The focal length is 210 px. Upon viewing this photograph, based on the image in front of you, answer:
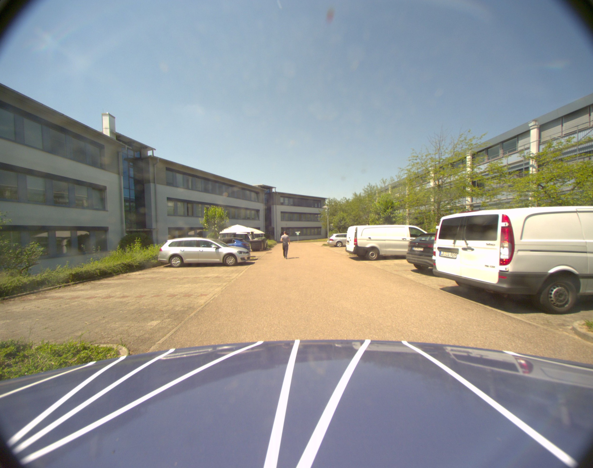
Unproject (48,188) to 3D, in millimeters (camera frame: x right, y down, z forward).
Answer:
(-15284, -2950, 12774)

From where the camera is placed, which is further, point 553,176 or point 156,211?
point 156,211

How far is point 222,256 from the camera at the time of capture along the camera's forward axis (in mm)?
10374

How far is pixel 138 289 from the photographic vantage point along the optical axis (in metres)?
6.71

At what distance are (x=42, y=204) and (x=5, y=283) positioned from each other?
10588mm

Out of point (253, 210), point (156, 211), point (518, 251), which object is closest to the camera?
point (518, 251)

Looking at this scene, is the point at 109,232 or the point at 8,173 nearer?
the point at 8,173

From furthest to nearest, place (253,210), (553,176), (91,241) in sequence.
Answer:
(253,210)
(91,241)
(553,176)

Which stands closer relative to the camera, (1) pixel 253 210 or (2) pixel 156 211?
(2) pixel 156 211

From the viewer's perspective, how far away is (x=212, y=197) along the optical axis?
27.6 meters

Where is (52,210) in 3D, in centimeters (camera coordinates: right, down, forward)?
(-1509, -159, 1279)

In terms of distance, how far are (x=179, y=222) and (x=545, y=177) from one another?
28.4 metres

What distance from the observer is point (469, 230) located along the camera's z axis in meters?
4.17

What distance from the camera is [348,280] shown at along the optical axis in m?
7.17

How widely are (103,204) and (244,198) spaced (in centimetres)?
1962

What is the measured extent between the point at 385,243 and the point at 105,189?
20818 mm

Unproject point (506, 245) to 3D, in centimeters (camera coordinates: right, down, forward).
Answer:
(358, 16, 357)

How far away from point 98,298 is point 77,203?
14.7m

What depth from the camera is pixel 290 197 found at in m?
43.9

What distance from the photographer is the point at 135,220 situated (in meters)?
20.7

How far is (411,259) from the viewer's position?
286 inches

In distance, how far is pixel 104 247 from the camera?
53.8 feet

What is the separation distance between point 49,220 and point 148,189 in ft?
29.0
